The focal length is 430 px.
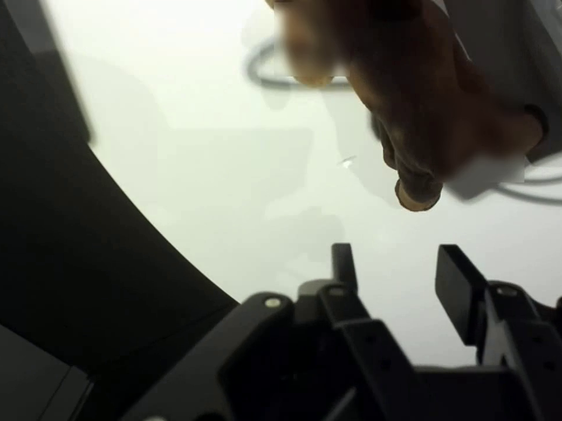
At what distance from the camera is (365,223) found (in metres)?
0.364

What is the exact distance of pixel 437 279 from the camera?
0.166 metres

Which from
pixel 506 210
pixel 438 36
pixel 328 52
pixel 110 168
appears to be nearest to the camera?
pixel 328 52

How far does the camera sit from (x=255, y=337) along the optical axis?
105 mm

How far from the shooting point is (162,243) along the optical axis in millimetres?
421

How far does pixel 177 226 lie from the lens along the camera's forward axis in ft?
1.307

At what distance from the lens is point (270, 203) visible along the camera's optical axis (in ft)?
1.203

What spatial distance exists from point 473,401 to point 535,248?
1.071 feet

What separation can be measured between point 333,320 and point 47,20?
0.979 feet

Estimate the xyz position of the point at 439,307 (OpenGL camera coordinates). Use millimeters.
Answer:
(158, -97, -415)

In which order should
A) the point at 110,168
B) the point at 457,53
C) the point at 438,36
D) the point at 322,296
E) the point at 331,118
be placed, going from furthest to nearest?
the point at 110,168
the point at 331,118
the point at 457,53
the point at 438,36
the point at 322,296

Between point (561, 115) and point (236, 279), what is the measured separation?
0.310m

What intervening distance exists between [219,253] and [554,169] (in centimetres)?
29.2

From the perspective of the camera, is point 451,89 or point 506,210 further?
point 506,210

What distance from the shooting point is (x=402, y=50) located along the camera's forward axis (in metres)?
0.212

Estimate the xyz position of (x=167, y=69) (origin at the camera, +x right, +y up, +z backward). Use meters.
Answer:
(-0.079, 0.098, -0.308)

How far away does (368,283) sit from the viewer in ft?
1.337

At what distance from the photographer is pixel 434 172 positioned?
0.683 ft

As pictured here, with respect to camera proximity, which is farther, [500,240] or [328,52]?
[500,240]

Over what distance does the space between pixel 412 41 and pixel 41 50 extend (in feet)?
0.835

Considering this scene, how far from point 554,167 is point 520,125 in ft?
0.297

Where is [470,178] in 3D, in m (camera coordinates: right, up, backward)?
(0.147, 0.025, -0.323)

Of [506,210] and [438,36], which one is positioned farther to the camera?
[506,210]
